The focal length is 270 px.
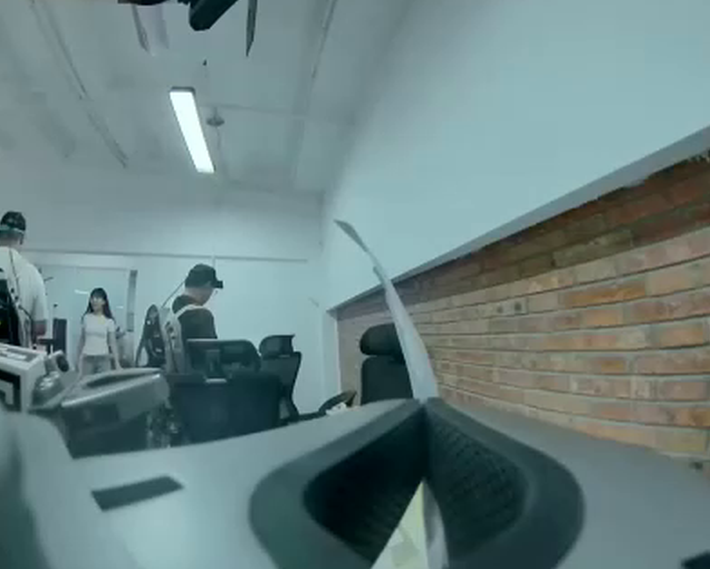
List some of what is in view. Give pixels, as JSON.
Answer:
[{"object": "paper", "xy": [410, 566]}]

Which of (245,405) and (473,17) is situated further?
(245,405)

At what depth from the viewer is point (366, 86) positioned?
6.668ft

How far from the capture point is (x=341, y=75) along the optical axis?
1931mm

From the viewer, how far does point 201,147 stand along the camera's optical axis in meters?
2.560

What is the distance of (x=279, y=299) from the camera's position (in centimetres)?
372.3

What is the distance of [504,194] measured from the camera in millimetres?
658

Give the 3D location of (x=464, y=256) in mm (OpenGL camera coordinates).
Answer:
(448, 114, -1054)

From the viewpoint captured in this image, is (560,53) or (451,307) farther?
(451,307)

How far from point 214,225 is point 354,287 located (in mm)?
2557

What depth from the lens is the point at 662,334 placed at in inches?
13.63

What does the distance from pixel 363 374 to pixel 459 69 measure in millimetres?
1668

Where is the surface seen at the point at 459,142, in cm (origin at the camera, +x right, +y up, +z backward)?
(36.2, 52.1, -86.1)

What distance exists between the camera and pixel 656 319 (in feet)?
1.181

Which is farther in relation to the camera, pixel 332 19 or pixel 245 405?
pixel 332 19

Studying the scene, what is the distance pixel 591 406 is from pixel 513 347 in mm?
316

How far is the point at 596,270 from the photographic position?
0.508 m

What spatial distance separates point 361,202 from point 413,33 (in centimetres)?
123.4
